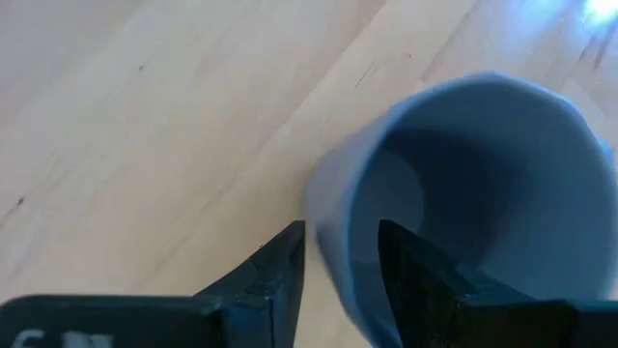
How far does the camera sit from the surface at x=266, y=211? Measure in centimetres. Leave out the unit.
16.6
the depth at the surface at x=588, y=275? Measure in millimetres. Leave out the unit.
100
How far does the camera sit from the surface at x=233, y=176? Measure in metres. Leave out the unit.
0.162
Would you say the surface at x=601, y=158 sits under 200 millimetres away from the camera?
yep
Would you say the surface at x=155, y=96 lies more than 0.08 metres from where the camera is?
yep
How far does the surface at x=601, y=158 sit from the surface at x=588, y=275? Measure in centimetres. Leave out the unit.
3.8
